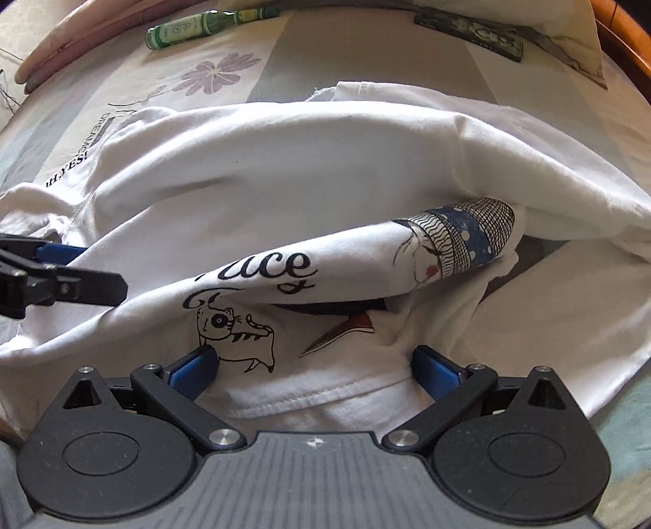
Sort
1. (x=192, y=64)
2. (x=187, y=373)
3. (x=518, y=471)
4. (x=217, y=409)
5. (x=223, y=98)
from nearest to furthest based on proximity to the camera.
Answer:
(x=518, y=471) < (x=187, y=373) < (x=217, y=409) < (x=223, y=98) < (x=192, y=64)

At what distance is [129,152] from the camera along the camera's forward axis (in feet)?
0.70

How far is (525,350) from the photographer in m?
0.14

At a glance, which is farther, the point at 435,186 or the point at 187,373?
the point at 435,186

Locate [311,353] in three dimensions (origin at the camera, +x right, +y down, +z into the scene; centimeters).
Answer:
(-0.2, 3.2, 12.7)

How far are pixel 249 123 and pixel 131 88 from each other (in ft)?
1.16

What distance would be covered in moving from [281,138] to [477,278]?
126 millimetres

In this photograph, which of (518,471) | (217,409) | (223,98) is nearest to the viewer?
(518,471)

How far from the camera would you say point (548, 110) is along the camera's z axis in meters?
0.21

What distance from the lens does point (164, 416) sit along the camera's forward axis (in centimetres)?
6.4

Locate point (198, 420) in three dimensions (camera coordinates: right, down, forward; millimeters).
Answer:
(-27, 32, 60)

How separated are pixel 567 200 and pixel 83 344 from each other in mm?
277

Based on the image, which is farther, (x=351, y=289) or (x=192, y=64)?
(x=192, y=64)

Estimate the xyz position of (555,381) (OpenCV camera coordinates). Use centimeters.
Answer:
(7.4, 3.1, 6.8)

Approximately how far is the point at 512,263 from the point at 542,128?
0.15m

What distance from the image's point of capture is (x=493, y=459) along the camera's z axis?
0.04 meters

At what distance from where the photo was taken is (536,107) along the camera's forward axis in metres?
0.21

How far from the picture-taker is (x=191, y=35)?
0.35 m

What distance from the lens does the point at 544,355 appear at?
136mm

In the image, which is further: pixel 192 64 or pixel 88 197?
pixel 192 64

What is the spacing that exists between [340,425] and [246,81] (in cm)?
32.7

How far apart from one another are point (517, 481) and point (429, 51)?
388 mm

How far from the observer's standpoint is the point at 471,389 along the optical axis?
72mm
